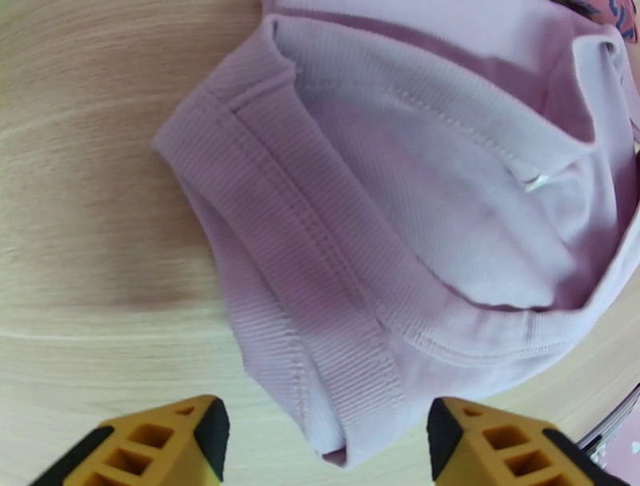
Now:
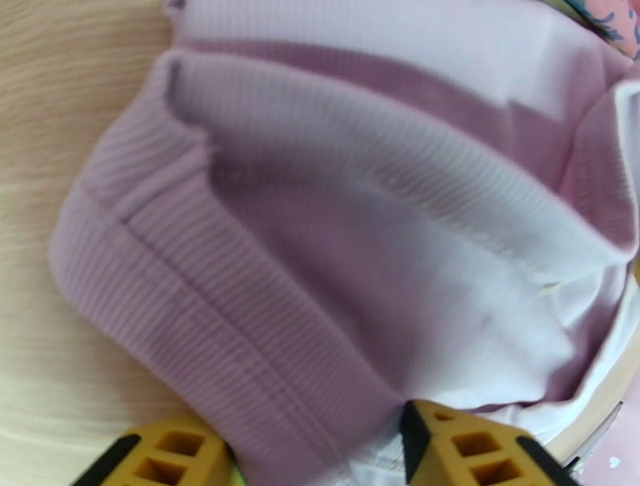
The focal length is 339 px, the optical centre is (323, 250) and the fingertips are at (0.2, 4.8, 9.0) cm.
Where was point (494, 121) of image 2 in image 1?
[478, 66]
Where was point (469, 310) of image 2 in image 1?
[474, 200]
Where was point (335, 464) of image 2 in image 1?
[364, 312]
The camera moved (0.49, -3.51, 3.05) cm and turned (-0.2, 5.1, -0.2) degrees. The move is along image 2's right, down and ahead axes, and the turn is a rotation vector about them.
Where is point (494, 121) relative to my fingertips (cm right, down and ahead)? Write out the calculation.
Same point in image 1: (478, 66)
Lens distortion: too large to triangulate
Estimated depth ~ 8.8 cm
Right of the camera ~ 5.3 cm
Down from the camera ~ -4.0 cm
Offset = (right, down, depth) - fingertips = (5.3, -4.0, 8.8) - (0.2, 4.8, 9.0) = (5.1, -8.8, -0.2) cm
Would closing now pinch that exact spot? no
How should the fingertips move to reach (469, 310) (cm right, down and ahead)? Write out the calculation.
Same point in image 1: (474, 200)
Lens distortion: too large to triangulate
Estimated depth ~ 9.1 cm
Right of the camera ~ 4.3 cm
Down from the camera ~ 1.8 cm
Offset = (right, down, depth) - fingertips = (4.3, 1.8, 9.1) - (0.2, 4.8, 9.0) = (4.1, -3.0, 0.1) cm
Would closing now pinch that exact spot? no
